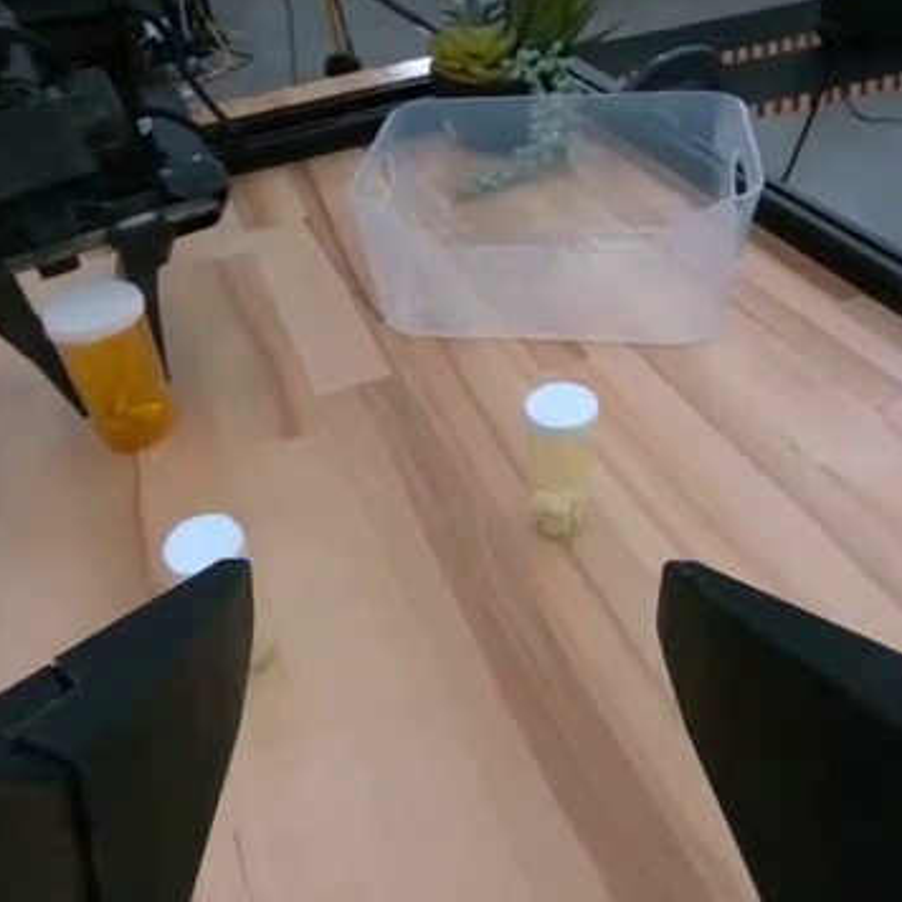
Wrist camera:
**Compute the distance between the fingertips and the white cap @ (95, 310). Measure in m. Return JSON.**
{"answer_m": 0.321}

